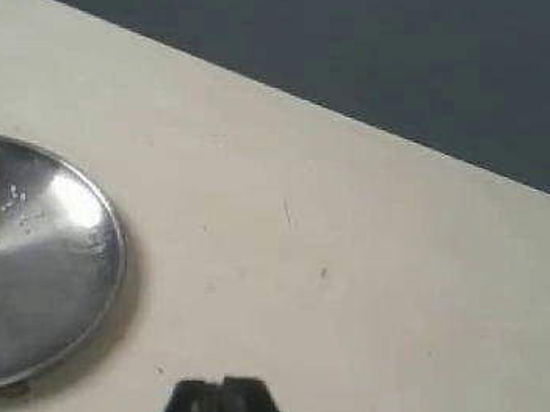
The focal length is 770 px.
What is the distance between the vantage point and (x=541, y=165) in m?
0.909

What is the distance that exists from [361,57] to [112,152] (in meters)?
0.405

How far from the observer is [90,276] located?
476 mm

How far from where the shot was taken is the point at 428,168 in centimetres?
64.0

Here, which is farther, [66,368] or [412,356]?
[412,356]

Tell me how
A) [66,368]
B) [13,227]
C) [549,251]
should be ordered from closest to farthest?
[66,368]
[13,227]
[549,251]

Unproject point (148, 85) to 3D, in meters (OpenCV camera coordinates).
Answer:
(-0.103, -0.098, 0.626)

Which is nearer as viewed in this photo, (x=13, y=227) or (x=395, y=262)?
(x=13, y=227)

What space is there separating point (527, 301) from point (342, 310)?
0.143m

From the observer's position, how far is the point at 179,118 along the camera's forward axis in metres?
0.609

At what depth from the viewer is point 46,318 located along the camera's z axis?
45.0 centimetres

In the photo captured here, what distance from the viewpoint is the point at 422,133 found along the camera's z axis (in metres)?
0.928

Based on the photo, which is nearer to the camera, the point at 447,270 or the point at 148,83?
the point at 447,270

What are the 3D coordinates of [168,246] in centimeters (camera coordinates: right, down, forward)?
(-7.2, 2.8, 51.8)

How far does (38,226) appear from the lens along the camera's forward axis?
1.632 feet

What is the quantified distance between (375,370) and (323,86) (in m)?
0.497

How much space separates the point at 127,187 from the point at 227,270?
3.83 inches

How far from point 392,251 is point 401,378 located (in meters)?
0.106

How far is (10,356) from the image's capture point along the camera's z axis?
0.426m

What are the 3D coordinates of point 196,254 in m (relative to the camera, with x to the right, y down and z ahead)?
(-0.053, 0.033, 0.519)

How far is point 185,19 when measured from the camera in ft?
3.020

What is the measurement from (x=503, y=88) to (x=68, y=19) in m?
0.467

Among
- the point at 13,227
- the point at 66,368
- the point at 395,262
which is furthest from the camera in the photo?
the point at 395,262
